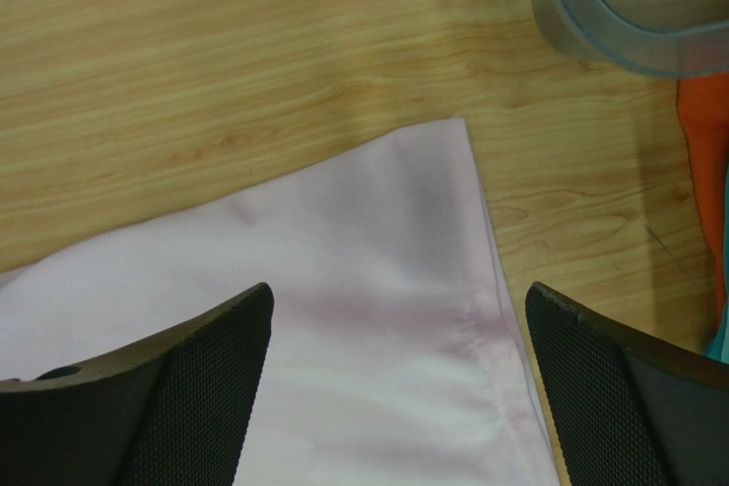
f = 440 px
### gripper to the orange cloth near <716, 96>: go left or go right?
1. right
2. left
1.

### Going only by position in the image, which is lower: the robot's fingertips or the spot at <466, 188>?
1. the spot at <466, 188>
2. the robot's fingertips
2.

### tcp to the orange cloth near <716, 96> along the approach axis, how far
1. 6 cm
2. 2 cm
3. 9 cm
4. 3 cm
3.

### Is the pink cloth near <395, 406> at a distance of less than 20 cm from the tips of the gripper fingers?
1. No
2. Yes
2.

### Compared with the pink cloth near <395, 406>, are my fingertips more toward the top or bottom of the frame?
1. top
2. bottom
1.

